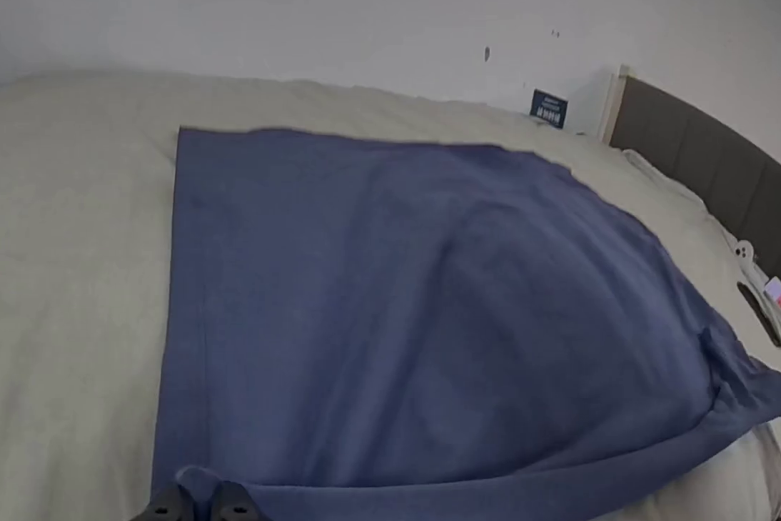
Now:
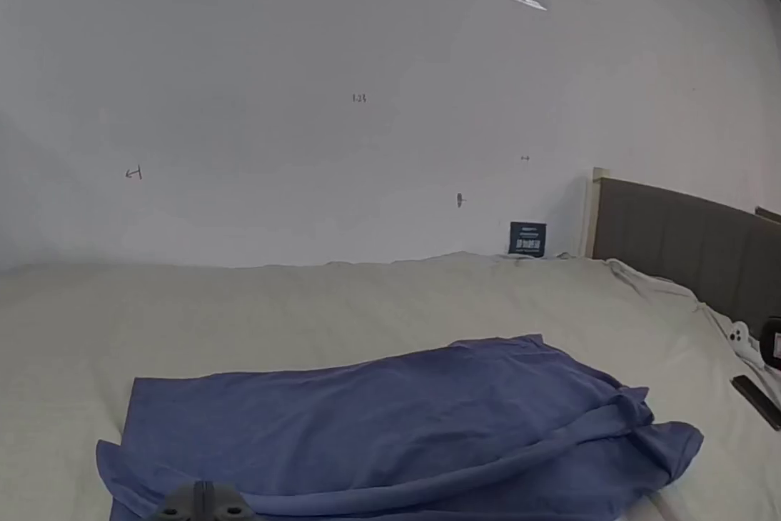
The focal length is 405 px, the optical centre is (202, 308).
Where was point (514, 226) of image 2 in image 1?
[537, 94]
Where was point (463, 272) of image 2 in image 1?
[488, 116]
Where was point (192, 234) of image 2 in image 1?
[212, 46]
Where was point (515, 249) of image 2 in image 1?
[537, 114]
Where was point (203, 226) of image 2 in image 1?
[225, 38]
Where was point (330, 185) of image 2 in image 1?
[359, 12]
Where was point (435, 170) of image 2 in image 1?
[466, 20]
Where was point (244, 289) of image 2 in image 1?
[272, 89]
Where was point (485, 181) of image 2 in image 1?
[514, 43]
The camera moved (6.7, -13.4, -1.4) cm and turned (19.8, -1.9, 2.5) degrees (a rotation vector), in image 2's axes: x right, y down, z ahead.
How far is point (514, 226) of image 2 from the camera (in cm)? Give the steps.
Match in image 1: (537, 94)
Lens distortion: too large to triangulate
Depth by eye: about 106.3 cm
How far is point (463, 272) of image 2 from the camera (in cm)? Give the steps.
Match in image 1: (488, 116)
Lens distortion: too large to triangulate
Depth by eye: about 89.3 cm
